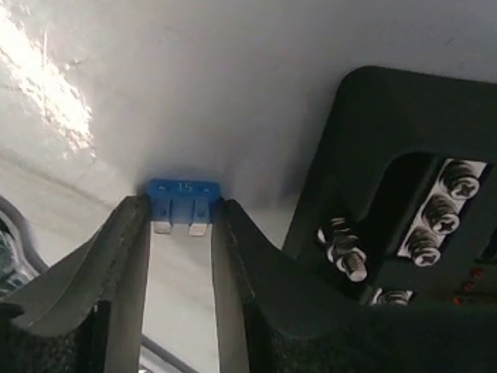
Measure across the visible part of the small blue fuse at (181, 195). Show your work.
Actual span ≈ 1.2 cm
Endpoints: (180, 223), (182, 179)
Apparent span = √((182 - 180)² + (223 - 179)²) = 44 px
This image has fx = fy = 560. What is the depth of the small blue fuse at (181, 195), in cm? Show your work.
Distance = focal length × actual span / apparent span = 560 × 1.2 / 44 = 15.3 cm
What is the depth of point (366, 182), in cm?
11.3
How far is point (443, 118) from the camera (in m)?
0.11
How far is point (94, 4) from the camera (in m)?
0.12
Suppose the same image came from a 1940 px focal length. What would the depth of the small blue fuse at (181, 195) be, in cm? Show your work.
Distance = focal length × actual span / apparent span = 1940 × 1.2 / 44 = 52.9 cm
